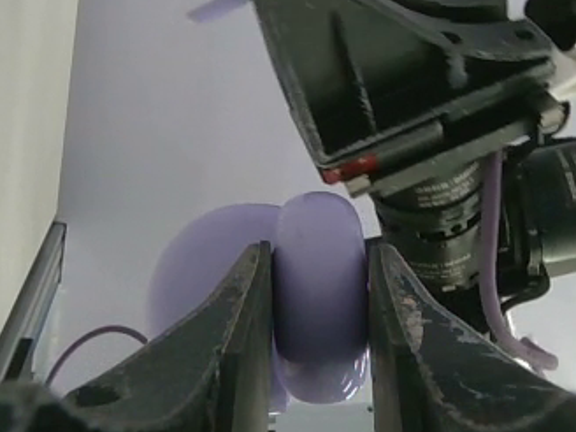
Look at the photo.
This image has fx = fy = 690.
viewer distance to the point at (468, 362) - 0.084 m
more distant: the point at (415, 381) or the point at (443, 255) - the point at (443, 255)
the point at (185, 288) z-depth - 0.155 m
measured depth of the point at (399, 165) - 0.264 m
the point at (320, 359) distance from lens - 0.143 m
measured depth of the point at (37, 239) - 0.672 m
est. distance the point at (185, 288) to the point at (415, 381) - 0.083 m
